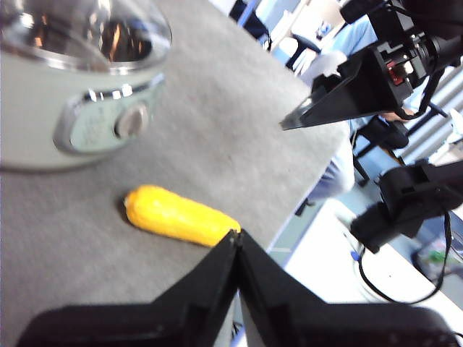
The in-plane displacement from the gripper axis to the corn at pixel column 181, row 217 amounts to 0.06 m left and 0.08 m down.
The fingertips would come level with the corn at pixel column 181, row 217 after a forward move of 0.19 m.
